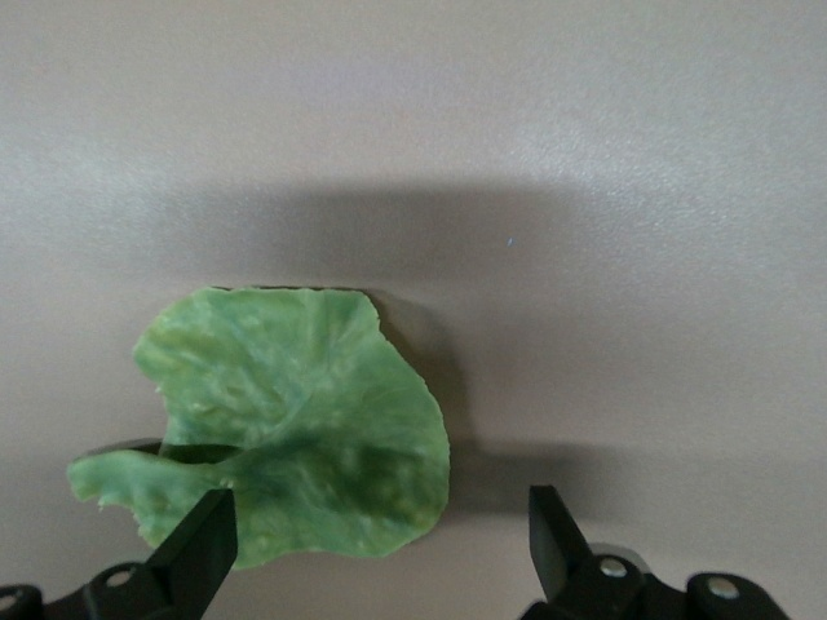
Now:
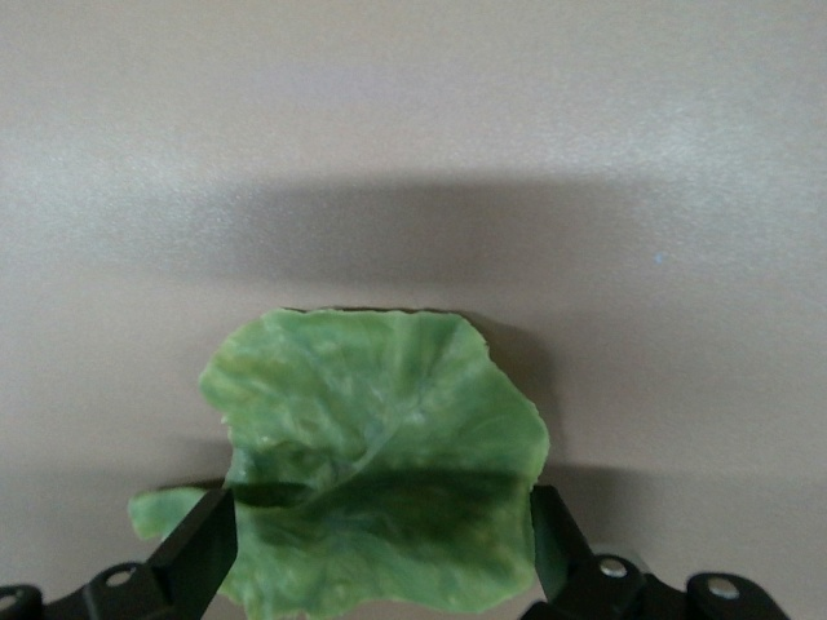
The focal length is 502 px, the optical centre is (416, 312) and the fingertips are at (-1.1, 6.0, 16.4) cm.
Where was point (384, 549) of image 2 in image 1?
[302, 503]
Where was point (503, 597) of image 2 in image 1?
[403, 542]
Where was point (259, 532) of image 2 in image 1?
[187, 486]
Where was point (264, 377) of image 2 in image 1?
[193, 349]
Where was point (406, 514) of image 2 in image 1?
[321, 471]
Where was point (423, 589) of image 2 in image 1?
[336, 537]
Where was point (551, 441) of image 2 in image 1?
[443, 411]
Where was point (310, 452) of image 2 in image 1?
[237, 416]
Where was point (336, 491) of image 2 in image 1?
[259, 450]
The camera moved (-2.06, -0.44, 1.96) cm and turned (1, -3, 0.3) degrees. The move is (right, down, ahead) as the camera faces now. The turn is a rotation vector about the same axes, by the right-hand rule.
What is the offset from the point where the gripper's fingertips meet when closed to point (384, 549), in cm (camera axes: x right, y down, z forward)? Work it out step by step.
Same point in image 1: (302, 503)
Lens distortion: small
Without the rotation = (302, 503) rotated by (-1, 3, -0.3) degrees = (330, 512)
Disparity in x = 330 − 384 = -54 px
Pixels from centre = 330 − 416 = -86 px
Depth = (focal length × move right − pixels from centre × move ahead) / disparity = (502 × (-2.06) − (-86) × 1.96) / (-54) = (-1034.12 − (-168.56)) / (-54) = -865.56 / (-54) = 16.0 cm
Right of the camera = (x − centre x) × depth / focal length = (384 − 416) × 16.0 / 502 = -1.0 cm
Down from the camera = (y − centre y) × depth / focal length = (549 − 312) × 16.0 / 502 = 7.6 cm
From the fingertips = (right, down, depth) − fingertips = (-1.0, 7.6, 16.0) − (-1.1, 6.0, 16.4) = (0.1, 1.6, -0.4) cm
Between the fingers? maybe
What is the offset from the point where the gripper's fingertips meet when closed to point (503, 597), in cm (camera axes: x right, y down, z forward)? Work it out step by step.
Same point in image 1: (403, 542)
Lens distortion: small
Without the rotation = (403, 542) rotated by (-1, 3, -0.3) degrees = (431, 553)
Disparity in x = 431 − 503 = -72 px
Pixels from centre = 431 − 416 = 15 px
Depth = (focal length × move right − pixels from centre × move ahead) / disparity = (502 × (-2.06) − 15 × 1.96) / (-72) = (-1034.12 − 29.4) / (-72) = -1063.52 / (-72) = 14.8 cm
Right of the camera ≈ 2.6 cm
Down from the camera ≈ 8.6 cm
From the fingertips = (right, down, depth) − fingertips = (2.6, 8.6, 14.8) − (-1.1, 6.0, 16.4) = (3.7, 2.6, -1.6) cm
Between the fingers? no
